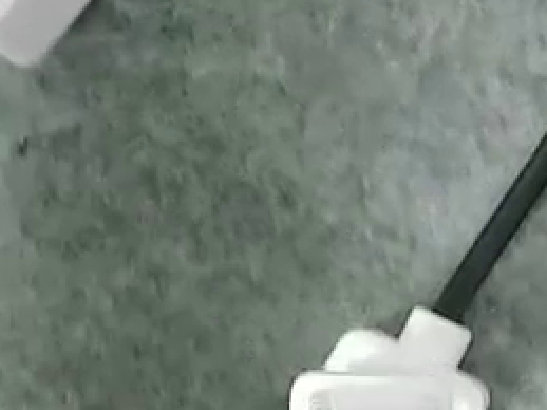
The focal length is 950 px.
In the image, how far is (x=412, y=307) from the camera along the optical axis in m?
0.174

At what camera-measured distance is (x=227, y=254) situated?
0.612 feet

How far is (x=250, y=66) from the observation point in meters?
0.187

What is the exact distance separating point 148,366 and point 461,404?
6.6cm

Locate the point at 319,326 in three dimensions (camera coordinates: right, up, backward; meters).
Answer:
(0.008, -0.023, -0.180)

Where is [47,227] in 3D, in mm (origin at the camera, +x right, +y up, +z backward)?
(-44, -5, -199)

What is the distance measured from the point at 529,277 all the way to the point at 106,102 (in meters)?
0.089

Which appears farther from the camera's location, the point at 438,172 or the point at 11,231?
the point at 11,231

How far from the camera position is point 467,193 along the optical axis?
0.172 metres

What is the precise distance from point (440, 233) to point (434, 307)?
0.014 metres

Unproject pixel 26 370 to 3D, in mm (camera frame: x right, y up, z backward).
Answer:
(-49, -33, -199)

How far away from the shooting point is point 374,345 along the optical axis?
0.161m

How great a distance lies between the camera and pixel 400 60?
17.7 centimetres

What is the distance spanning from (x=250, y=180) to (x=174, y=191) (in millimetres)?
15

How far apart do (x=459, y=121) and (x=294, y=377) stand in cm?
5.7

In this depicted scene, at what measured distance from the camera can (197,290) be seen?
7.41 inches

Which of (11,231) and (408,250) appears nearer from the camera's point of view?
(408,250)

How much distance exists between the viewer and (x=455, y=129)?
0.173m

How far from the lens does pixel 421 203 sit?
6.87 inches

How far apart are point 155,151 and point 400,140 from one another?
4.8 centimetres

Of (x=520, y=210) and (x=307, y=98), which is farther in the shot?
(x=307, y=98)
